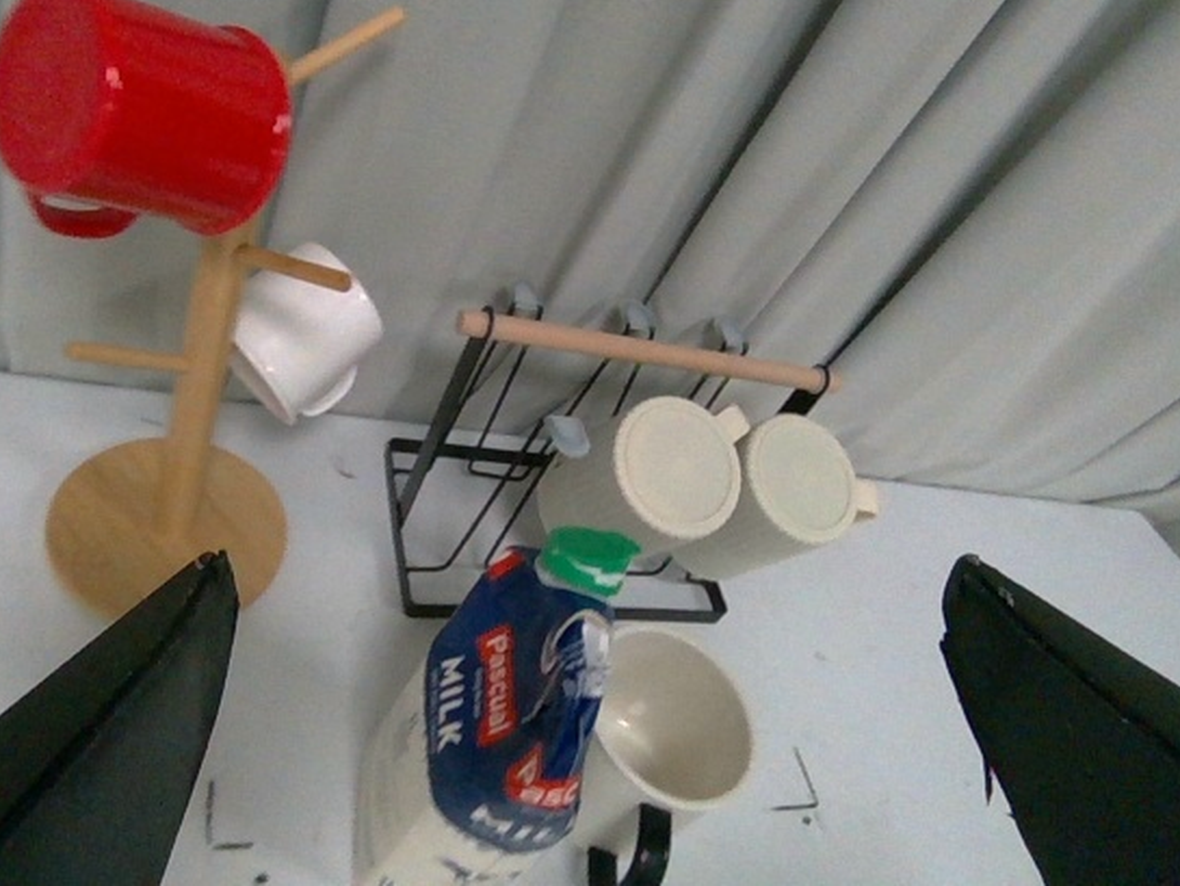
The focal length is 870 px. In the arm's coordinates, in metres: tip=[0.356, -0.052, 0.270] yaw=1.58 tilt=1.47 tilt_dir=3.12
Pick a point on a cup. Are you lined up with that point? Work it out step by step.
Cup: pixel (302, 343)
Spot straight below the gripper: below the image
Error right in the image ~ -0.039 m
Error up in the image ~ 0.272 m
Image right, in the arm's axes = (cos(yaw), sin(yaw)) = (cos(1.58), sin(1.58)) = (-0.009, 1.000)
Image up, in the arm's axes = (-sin(yaw), cos(yaw)) = (-1.000, -0.009)
Move = error right * image right + error up * image up = -0.039 * (-0.009, 1.000) + 0.272 * (-1.000, -0.009) = (-0.272, -0.041) m
New position = tip + move = (0.356, -0.052) + (-0.272, -0.041) = (0.084, -0.093) m
Distance to move = sqrt((-0.272)**2 + (-0.041)**2) = 0.275 m
Lined up (within 0.02 m)? 0.275 >= 0.02, so no
